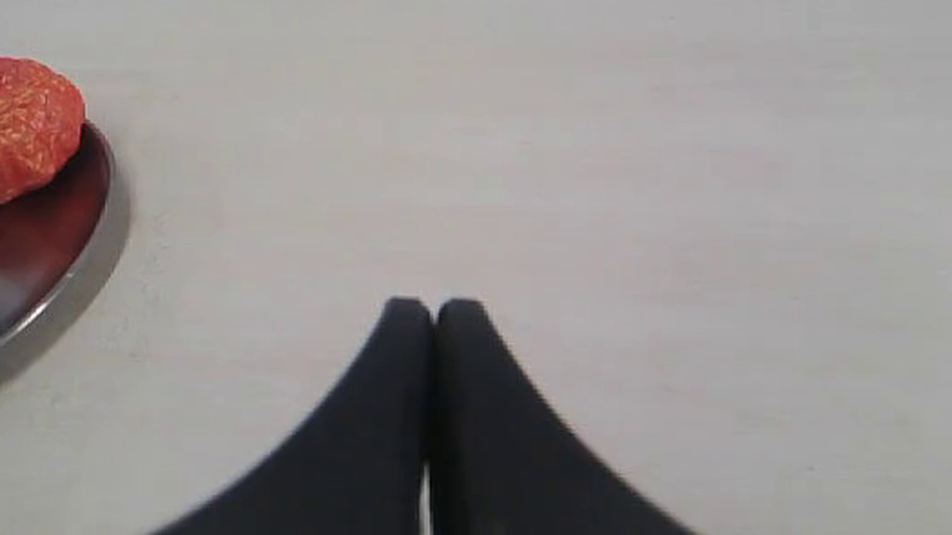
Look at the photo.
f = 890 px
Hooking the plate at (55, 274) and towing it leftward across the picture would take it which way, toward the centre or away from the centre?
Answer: Away from the centre.
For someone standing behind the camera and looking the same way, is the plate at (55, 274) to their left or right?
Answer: Left.
